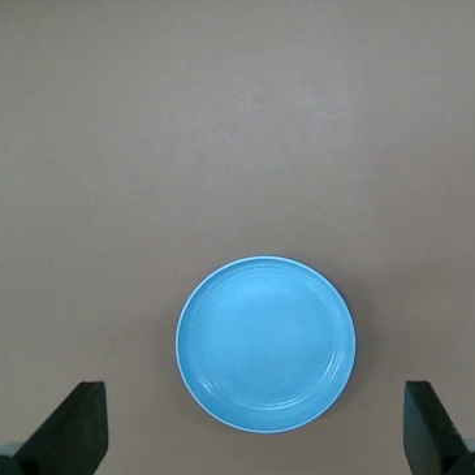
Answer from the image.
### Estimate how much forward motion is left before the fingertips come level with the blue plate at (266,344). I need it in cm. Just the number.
39.7

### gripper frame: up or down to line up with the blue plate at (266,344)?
down

